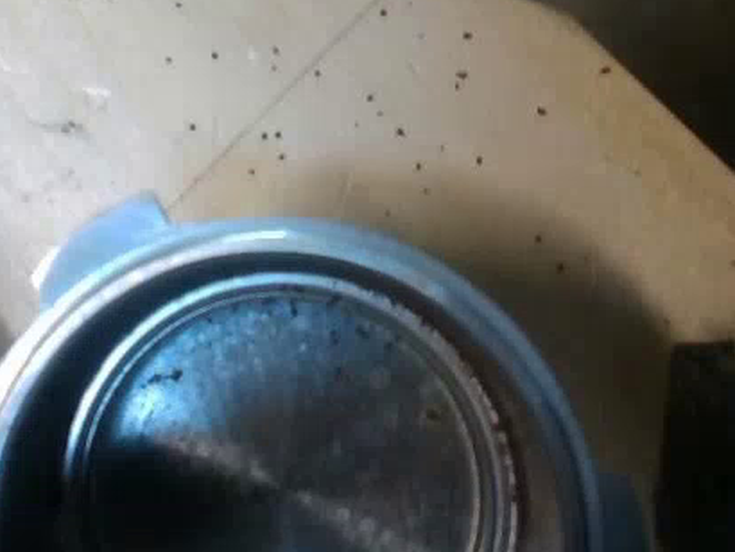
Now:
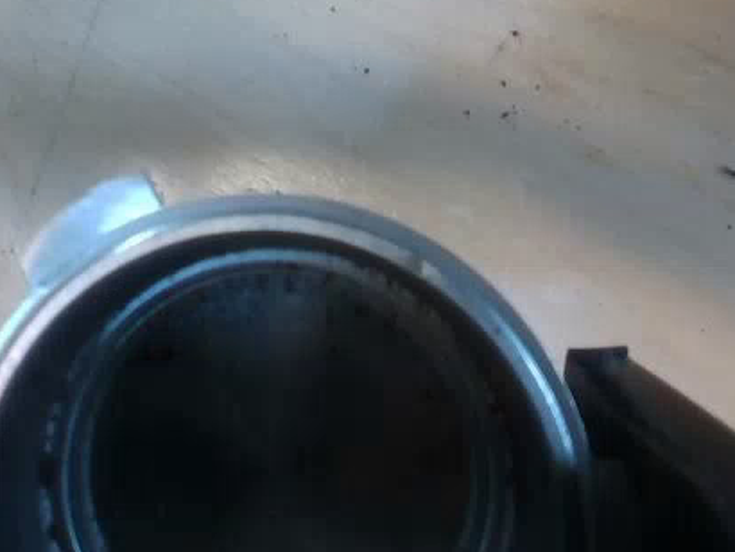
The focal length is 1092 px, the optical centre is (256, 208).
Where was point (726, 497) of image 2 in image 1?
on the gripper
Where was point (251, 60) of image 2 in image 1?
out of view
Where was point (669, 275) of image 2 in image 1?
out of view
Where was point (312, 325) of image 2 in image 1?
moved
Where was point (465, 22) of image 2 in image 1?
out of view
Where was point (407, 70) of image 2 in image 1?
out of view
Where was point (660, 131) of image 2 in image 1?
out of view
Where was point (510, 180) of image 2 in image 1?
out of view
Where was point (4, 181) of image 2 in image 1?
out of view
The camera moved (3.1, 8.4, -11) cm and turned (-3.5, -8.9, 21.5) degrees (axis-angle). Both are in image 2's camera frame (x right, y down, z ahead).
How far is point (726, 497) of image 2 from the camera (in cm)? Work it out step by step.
In image 1: it moves with the camera, so can't triangulate
Depth by eye ≈ 8.2 cm
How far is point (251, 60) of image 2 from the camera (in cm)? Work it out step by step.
In image 1: out of view, so can't triangulate
Depth by eye ≈ 25.2 cm
